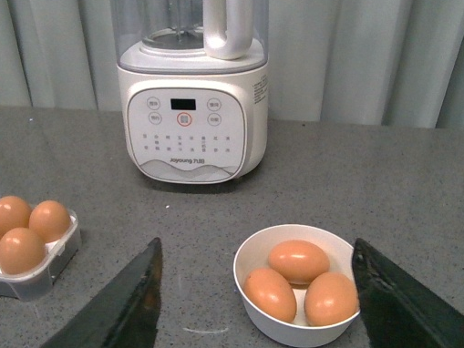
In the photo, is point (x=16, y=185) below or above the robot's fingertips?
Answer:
In the photo, point (x=16, y=185) is above the robot's fingertips.
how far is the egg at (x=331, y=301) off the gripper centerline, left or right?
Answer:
That's 8 centimetres to the right.
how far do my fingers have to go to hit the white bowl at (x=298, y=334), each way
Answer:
That's 5 centimetres to the right, 19 centimetres down and 10 centimetres forward.
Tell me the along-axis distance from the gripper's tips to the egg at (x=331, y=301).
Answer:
Estimated 13 centimetres.
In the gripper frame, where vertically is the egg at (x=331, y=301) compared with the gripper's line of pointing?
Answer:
A correction of 18 centimetres down.
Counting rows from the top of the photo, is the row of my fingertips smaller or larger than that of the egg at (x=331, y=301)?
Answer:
The row number is smaller for the fingertips.
